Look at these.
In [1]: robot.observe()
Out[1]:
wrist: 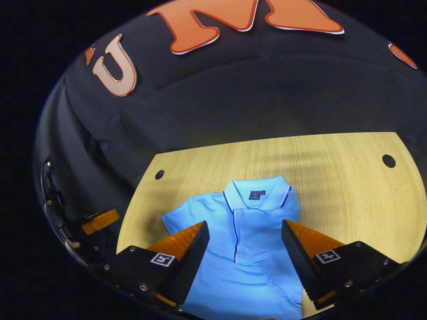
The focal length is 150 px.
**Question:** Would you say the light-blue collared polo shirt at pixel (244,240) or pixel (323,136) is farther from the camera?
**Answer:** Pixel (323,136) is further away.

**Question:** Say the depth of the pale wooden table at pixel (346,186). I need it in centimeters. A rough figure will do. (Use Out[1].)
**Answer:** Estimated at 22 cm.

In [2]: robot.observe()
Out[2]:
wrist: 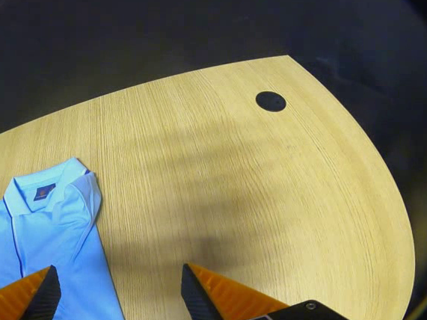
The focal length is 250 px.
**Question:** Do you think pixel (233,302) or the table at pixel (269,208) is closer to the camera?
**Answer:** I'd say pixel (233,302).

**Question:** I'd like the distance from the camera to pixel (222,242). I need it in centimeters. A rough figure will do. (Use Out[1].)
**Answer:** It's 28 cm away.

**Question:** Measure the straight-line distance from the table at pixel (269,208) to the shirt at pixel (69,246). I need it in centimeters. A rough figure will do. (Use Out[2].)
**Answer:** Estimated: 27 cm.

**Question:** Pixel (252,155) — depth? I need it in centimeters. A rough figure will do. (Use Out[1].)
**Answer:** Pixel (252,155) sits about 45 cm away.

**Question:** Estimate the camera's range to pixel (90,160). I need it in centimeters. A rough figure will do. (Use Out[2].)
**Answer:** 36 cm.

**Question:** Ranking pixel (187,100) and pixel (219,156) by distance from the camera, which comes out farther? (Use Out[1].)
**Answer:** Pixel (219,156) is deeper.

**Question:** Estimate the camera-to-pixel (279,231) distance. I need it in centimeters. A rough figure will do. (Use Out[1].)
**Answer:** Looks like 24 cm.

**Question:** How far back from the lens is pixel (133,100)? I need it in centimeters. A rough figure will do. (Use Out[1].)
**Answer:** About 39 cm.

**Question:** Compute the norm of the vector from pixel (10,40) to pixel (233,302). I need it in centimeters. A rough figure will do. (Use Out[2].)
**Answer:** Just about 45 cm.

